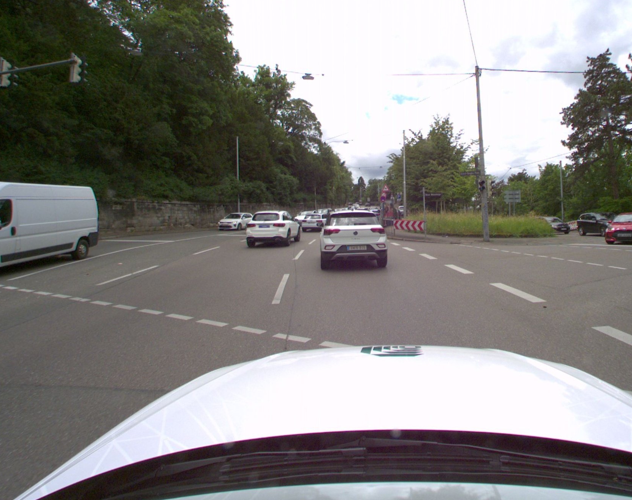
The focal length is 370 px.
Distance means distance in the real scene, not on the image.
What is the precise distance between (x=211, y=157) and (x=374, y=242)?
28581 mm

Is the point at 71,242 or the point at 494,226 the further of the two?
the point at 494,226

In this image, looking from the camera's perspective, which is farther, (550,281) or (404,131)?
(404,131)

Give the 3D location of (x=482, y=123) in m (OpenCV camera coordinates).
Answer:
(8.54, -6.33, 17.11)

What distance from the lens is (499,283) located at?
6911 mm

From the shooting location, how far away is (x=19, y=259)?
1154cm

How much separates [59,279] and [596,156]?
4907cm

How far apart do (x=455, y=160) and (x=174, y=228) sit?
25.8m

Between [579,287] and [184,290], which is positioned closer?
[579,287]

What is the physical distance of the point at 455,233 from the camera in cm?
2009

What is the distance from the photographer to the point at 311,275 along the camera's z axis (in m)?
9.01

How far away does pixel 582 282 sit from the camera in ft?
21.2

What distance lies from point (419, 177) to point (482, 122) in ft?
61.6

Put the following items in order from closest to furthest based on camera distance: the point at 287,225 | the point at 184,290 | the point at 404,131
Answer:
the point at 184,290, the point at 287,225, the point at 404,131

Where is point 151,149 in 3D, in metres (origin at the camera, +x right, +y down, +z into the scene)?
(-11.18, -7.05, 27.76)

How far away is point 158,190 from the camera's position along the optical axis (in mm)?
29056

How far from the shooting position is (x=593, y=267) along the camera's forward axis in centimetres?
807

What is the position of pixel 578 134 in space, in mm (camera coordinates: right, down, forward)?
(29125, -12453, 35260)

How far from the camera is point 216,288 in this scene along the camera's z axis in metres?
8.12

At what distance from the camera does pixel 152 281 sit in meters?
9.48

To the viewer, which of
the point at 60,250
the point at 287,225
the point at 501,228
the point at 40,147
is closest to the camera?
the point at 60,250

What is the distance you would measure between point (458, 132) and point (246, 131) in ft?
76.6

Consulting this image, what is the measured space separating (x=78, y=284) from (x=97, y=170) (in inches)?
717
